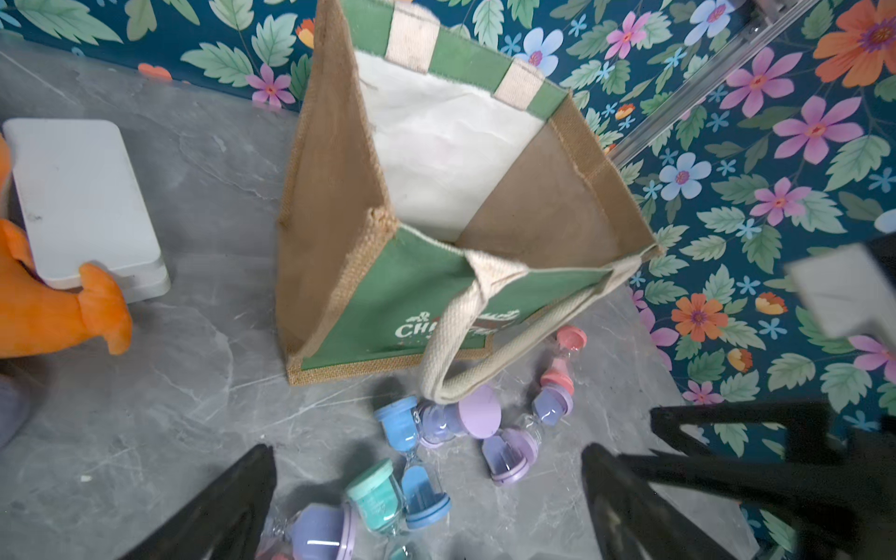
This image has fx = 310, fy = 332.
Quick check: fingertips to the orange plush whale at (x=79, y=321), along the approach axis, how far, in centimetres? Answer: Something like 11.8 cm.
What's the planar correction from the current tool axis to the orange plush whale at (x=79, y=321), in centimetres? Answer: Go 24.4 cm left and 3.2 cm down.
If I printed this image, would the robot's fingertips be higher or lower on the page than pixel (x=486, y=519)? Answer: In the image, the robot's fingertips appear higher than pixel (x=486, y=519).
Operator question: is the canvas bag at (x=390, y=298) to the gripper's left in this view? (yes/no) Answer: yes
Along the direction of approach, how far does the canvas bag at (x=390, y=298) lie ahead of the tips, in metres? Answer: Approximately 0.100 m.
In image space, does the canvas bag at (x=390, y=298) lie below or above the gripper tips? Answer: In the 2D image, the canvas bag at (x=390, y=298) is above the gripper tips.
